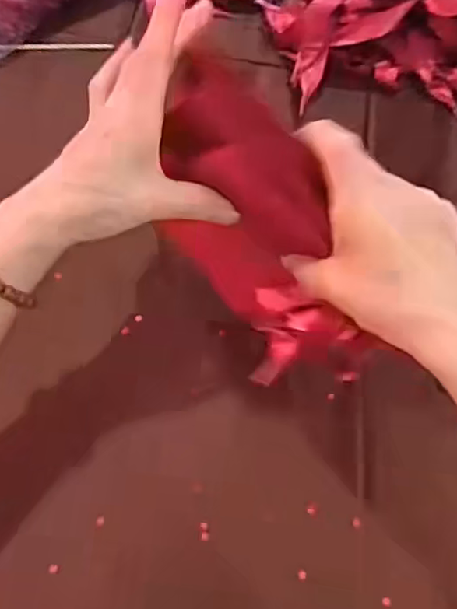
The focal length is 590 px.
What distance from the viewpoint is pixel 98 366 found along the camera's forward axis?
47.4 centimetres

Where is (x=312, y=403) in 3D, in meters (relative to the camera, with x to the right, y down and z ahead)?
(0.066, 0.078, 0.477)

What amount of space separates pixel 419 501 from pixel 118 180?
0.331 m

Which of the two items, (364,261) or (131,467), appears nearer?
(364,261)

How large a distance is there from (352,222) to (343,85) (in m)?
0.340

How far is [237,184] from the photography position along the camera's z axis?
1.021 feet

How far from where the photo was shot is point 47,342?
1.516 feet

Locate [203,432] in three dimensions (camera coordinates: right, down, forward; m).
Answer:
(-0.021, 0.100, 0.468)

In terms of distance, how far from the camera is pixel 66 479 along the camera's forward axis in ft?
1.443

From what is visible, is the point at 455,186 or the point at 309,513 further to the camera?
the point at 455,186

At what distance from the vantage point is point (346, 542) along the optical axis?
44.6 centimetres

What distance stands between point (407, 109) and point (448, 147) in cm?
5.8

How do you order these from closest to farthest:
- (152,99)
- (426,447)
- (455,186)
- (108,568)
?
(152,99) < (108,568) < (426,447) < (455,186)

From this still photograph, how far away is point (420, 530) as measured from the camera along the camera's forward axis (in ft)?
1.488

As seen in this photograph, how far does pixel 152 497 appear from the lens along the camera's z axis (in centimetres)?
44.8

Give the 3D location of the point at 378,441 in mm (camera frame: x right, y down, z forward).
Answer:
(116, 106, 473)

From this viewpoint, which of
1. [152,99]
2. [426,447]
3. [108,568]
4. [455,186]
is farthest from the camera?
[455,186]

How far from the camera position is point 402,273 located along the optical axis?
0.984 feet

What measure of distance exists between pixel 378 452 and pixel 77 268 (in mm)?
281

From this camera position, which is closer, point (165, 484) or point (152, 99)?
point (152, 99)

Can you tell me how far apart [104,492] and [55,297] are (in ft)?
0.517

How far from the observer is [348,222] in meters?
0.302

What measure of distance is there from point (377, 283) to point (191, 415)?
220 millimetres
